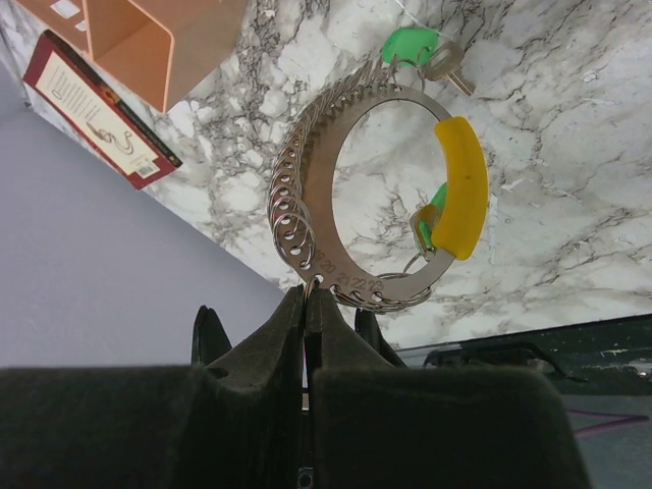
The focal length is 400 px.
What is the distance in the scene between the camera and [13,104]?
25.55 inches

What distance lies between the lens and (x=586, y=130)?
9.83 inches

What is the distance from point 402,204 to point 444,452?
0.366m

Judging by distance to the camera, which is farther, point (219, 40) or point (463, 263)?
point (463, 263)

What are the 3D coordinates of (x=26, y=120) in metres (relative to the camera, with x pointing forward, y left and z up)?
(0.670, 0.509, 0.213)

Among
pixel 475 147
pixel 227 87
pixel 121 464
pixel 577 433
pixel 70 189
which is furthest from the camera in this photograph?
pixel 70 189

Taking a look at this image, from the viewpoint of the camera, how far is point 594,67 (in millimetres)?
221

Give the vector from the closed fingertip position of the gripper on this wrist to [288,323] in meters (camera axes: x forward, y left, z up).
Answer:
(-0.043, 0.003, -0.002)

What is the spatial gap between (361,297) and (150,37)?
0.291m

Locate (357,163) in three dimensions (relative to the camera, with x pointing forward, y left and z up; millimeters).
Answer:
(373, -27, 77)

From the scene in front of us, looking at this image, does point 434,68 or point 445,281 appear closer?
point 434,68

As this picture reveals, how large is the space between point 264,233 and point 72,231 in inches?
13.18

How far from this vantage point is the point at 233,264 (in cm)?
74.3

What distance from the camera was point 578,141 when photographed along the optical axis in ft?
0.844

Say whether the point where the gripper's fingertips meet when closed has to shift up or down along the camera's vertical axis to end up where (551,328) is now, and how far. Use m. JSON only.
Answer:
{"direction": "down", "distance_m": 0.071}

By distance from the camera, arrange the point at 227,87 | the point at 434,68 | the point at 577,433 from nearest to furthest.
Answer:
the point at 434,68 < the point at 227,87 < the point at 577,433

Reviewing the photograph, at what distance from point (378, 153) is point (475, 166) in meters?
0.193

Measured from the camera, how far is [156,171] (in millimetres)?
553

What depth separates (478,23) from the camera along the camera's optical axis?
0.232 meters

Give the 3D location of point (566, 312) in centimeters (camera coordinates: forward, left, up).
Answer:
(39.4, -23.7, -6.5)

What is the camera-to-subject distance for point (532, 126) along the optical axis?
0.265 m

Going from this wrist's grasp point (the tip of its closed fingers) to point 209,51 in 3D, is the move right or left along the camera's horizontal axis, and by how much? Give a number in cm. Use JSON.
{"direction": "left", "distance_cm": 8.1}

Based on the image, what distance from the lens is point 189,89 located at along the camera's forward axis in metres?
0.310

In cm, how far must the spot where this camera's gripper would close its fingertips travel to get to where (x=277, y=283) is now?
56.6

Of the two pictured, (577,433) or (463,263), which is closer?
(463,263)

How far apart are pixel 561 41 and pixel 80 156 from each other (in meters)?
0.730
